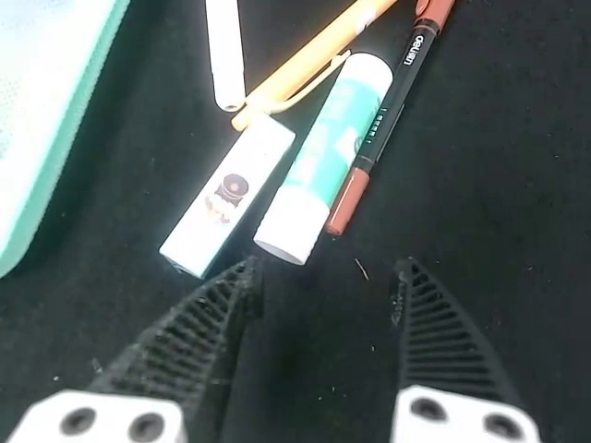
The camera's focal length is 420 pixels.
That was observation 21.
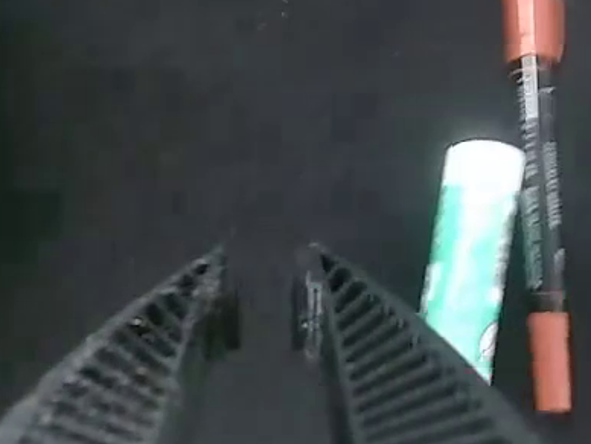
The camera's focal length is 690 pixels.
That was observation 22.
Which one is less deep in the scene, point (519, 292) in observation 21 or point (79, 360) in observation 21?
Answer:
Point (79, 360) in observation 21.
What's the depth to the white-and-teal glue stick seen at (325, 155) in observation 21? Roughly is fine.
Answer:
Roughly 15 centimetres.
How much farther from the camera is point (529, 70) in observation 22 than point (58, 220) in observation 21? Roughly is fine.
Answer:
7 centimetres.
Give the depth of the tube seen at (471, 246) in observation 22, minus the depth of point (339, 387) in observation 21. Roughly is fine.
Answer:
4 centimetres.
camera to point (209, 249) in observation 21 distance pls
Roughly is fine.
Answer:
Roughly 14 centimetres.
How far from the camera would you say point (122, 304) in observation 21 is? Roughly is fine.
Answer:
Roughly 15 centimetres.
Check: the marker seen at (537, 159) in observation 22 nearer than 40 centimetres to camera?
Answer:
Yes.
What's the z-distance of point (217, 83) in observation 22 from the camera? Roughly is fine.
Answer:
Roughly 21 centimetres.
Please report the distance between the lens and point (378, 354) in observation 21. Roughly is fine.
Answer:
Roughly 16 centimetres.
